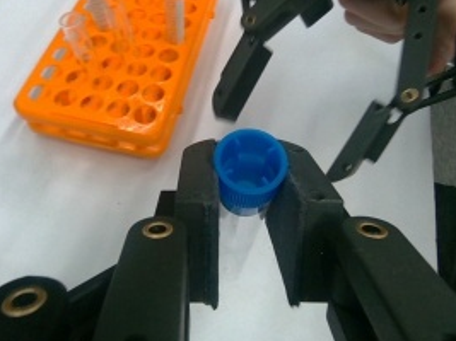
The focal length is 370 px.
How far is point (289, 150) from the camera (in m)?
0.104
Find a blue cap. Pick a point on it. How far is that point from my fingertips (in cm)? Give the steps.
Where the fingertips would meet: pixel (240, 171), depth ≈ 11.4 cm
Blue cap: pixel (250, 154), depth ≈ 9.9 cm
Forward = object depth - fingertip depth = 9.9 - 11.4 = -1.5 cm
Right of the fingertips ≈ 0.2 cm
Down from the fingertips ≈ -0.5 cm
Straight-line distance = √(forward² + right² + down²) = √((-1.5)² + 0.2² + (-0.5)²) = 1.6 cm
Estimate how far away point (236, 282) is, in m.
0.276
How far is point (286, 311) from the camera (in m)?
0.267
